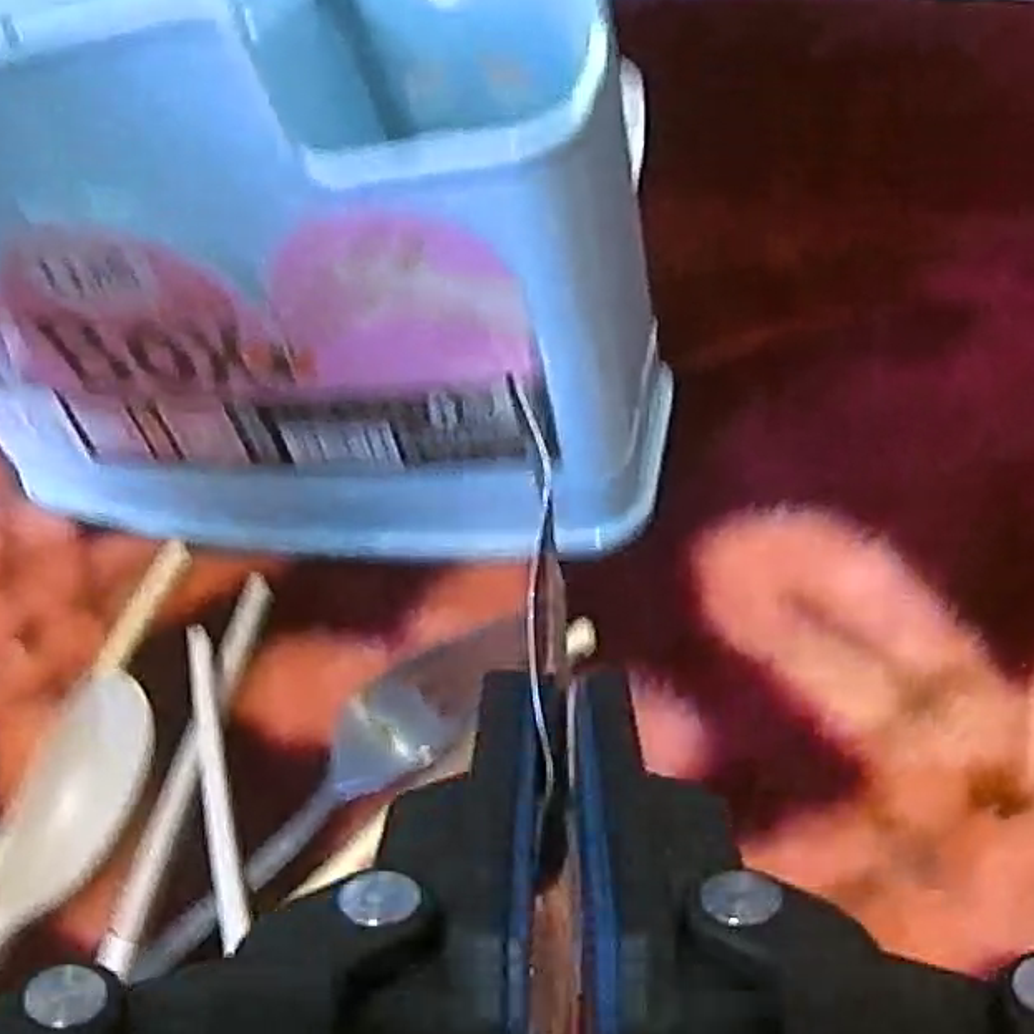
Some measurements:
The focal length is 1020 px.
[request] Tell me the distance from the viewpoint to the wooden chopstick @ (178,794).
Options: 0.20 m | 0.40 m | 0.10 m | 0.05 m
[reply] 0.20 m
